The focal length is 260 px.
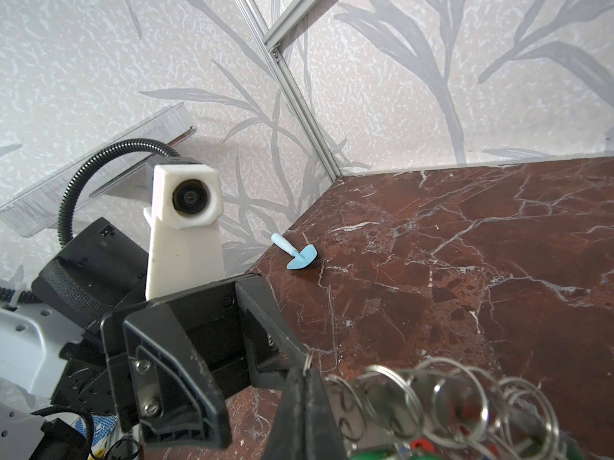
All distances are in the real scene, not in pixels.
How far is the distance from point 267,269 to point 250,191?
0.24 meters

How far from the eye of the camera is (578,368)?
0.22 meters

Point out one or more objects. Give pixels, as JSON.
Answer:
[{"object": "keyring", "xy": [485, 403]}]

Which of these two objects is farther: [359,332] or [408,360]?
[359,332]

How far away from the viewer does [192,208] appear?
15.5cm

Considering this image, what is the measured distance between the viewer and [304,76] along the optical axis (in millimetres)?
702

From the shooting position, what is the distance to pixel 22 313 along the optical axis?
19.0 cm

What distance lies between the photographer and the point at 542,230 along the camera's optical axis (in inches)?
12.75

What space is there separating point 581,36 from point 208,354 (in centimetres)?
53.5

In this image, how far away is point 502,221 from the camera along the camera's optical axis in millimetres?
363

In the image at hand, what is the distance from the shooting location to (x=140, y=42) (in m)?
0.57

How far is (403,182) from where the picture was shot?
0.58m

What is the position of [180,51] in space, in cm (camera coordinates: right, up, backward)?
(-30.2, 39.6, -60.9)

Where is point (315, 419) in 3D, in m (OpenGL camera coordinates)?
(0.002, -0.047, -0.068)

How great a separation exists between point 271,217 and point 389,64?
0.47 meters

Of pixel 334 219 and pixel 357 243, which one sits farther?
pixel 334 219

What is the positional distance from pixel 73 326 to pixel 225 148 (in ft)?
1.84

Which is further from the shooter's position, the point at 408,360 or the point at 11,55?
the point at 11,55
